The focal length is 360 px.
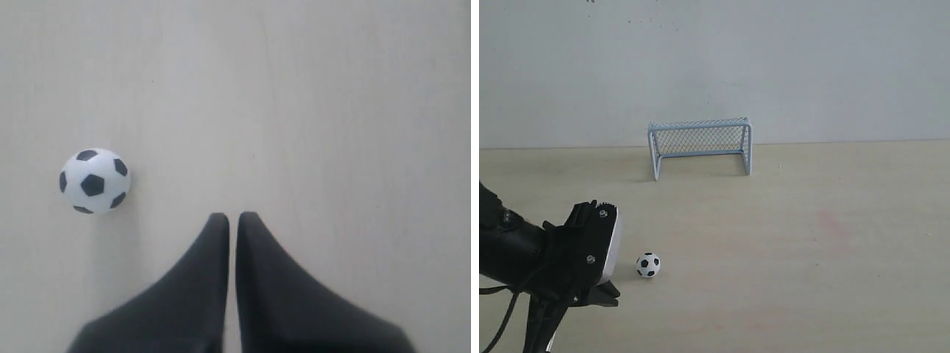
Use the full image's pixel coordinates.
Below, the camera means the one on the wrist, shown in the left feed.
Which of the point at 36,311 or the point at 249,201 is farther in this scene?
the point at 36,311

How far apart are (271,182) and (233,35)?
0.079 meters

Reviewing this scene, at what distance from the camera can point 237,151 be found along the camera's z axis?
0.188 metres

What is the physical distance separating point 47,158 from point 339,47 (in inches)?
7.11

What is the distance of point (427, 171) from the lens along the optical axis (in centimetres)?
16.3

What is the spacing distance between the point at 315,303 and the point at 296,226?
0.115 meters

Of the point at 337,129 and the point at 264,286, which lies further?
the point at 337,129

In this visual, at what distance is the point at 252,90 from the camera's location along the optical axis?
0.187m

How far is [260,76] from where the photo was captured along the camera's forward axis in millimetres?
185

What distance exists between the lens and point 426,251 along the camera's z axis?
162 millimetres

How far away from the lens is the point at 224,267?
0.083 metres

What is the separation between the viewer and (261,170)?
0.184m

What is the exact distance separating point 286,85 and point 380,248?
9.0cm

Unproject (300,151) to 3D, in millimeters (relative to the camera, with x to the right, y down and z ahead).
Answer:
(33, -5, 179)

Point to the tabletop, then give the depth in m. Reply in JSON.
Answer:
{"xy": [353, 111], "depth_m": 0.172}

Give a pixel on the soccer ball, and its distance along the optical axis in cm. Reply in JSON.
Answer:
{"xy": [94, 181], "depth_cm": 18.0}

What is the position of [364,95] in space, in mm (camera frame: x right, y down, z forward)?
(61, -30, 170)

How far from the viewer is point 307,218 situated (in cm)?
17.7

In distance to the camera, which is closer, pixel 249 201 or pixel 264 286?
pixel 264 286
